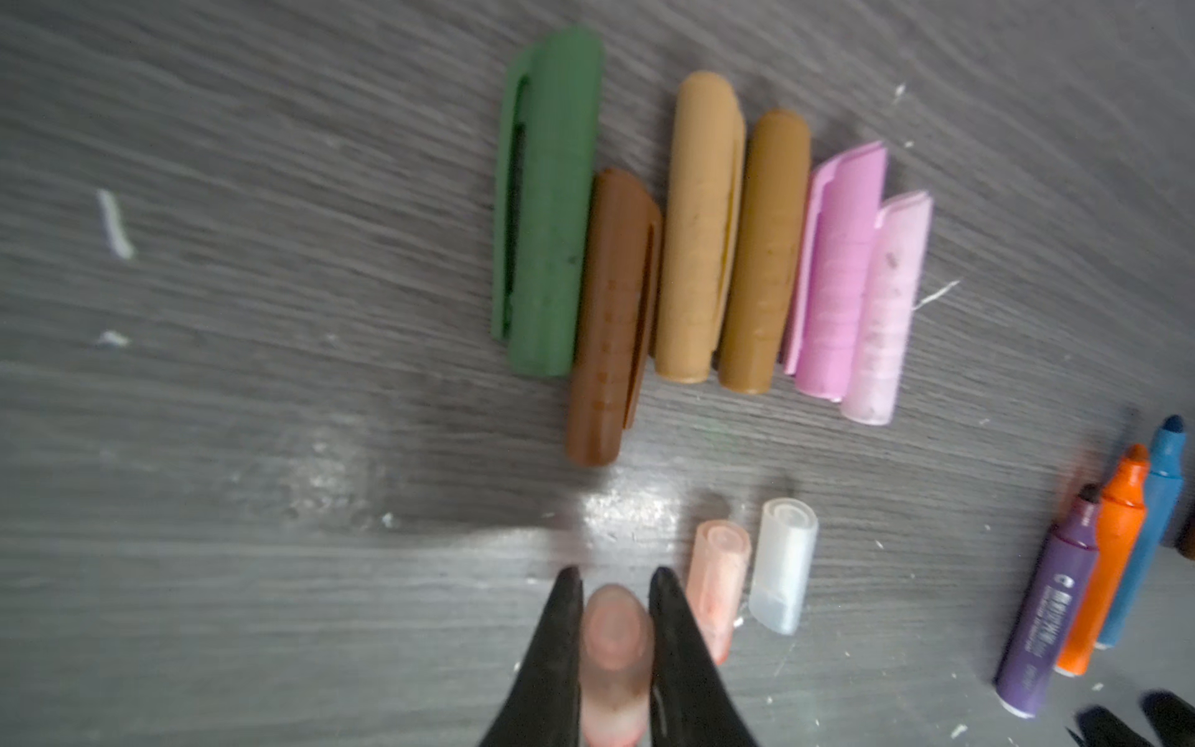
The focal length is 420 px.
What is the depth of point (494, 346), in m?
0.092
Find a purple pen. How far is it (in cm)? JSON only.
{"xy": [1068, 558], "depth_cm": 18.6}
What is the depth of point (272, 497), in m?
0.087
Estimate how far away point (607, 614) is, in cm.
7.7
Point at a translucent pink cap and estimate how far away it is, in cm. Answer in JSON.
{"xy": [894, 276], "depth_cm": 10.7}
